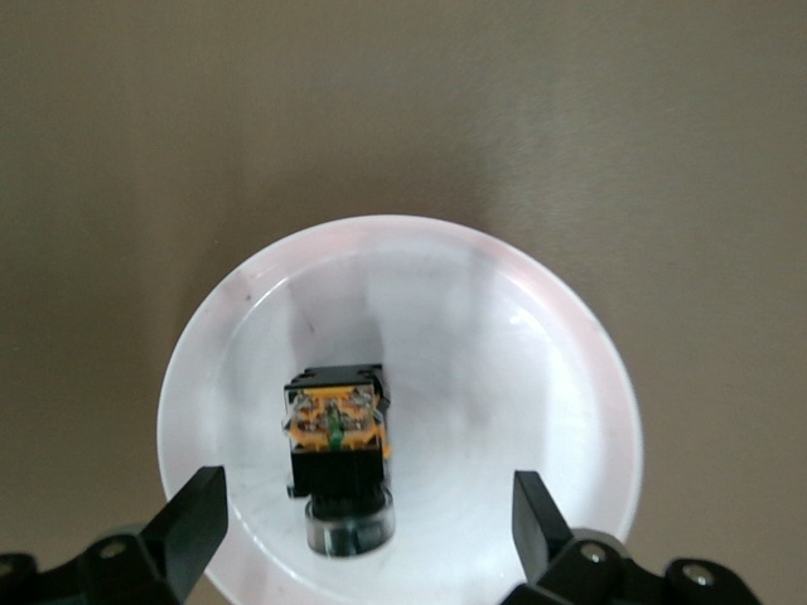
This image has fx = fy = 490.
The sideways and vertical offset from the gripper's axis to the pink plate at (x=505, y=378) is 50mm to the right and 27mm up.
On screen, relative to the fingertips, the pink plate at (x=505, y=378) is higher.
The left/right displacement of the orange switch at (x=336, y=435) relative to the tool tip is 14mm to the left.
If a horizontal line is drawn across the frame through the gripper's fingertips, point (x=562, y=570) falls below it.
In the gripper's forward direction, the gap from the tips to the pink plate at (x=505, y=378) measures 33mm.
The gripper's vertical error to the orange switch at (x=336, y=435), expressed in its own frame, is 11mm up.
